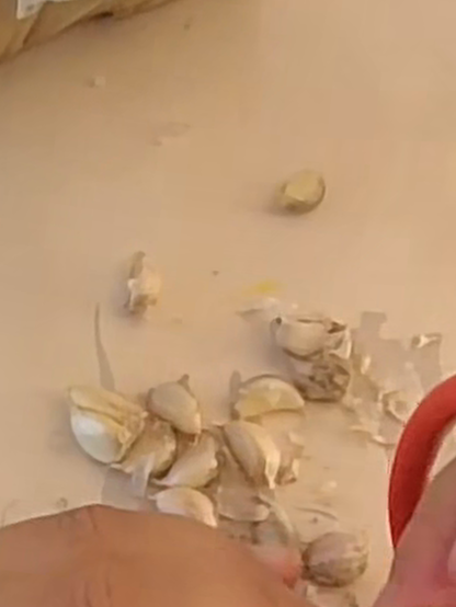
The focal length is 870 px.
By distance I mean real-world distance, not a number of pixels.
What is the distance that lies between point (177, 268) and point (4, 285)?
0.069 m

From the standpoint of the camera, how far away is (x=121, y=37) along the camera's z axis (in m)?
0.424

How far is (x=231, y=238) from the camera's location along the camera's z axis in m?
0.358

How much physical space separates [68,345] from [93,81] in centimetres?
14.3

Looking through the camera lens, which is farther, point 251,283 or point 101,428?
point 251,283

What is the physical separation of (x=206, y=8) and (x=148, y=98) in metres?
0.071

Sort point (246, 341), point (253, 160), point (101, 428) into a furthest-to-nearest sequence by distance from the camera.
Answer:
point (253, 160), point (246, 341), point (101, 428)

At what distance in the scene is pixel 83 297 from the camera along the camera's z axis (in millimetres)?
340

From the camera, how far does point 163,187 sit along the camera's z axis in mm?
372

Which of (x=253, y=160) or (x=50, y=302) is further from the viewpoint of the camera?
(x=253, y=160)

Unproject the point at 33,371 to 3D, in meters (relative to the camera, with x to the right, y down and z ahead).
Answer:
(-0.073, 0.026, 0.322)

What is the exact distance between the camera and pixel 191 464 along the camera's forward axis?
29.5cm

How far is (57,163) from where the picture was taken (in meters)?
0.378

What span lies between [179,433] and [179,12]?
23.3cm

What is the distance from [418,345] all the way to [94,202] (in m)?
0.144

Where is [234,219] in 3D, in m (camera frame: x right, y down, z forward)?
(0.002, -0.035, 0.363)

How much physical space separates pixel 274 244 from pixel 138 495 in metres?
0.121

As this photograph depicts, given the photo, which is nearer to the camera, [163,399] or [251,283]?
[163,399]

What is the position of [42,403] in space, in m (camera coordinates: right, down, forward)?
(-0.069, 0.037, 0.314)

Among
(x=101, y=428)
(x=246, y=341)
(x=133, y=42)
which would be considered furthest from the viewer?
(x=133, y=42)

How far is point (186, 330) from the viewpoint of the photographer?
1.100 feet

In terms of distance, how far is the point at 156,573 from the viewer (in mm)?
130

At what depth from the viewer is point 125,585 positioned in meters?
0.125
